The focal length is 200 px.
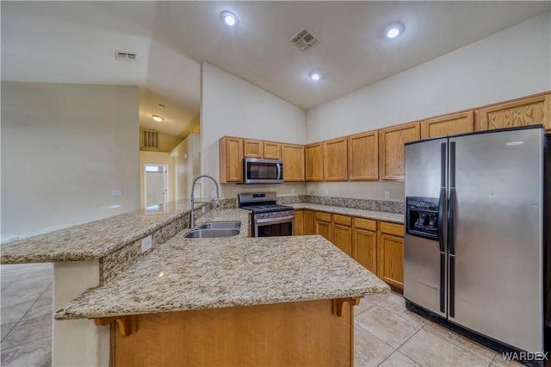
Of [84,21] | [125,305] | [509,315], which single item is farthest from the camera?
[84,21]

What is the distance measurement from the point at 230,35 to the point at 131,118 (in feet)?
9.26

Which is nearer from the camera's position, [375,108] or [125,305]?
[125,305]

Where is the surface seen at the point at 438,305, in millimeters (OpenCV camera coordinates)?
(1552, 1159, 1935)

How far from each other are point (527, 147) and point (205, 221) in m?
2.79

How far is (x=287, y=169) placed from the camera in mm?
3994

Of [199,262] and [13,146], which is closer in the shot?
[199,262]

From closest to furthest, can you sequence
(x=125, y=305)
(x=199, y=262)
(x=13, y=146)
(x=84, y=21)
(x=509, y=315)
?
(x=125, y=305) → (x=199, y=262) → (x=509, y=315) → (x=84, y=21) → (x=13, y=146)

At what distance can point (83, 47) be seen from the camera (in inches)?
118

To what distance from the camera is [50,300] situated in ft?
8.29

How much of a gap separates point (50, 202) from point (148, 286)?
4706 mm

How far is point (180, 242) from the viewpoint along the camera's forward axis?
142 centimetres

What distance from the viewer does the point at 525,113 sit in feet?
6.17

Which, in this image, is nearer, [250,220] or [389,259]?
[389,259]

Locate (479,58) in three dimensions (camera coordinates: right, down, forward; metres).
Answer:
(2.31, -1.41, 2.29)

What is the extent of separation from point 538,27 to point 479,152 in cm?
148

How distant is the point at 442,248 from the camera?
1.90 metres

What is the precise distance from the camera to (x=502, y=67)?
7.08 feet

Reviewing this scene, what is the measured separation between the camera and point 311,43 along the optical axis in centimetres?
258

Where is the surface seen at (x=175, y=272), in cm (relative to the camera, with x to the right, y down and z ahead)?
(-46, 41, 93)

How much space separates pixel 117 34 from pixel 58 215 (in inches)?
134

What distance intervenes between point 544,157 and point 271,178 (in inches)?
116

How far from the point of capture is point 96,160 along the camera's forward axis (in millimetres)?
3971
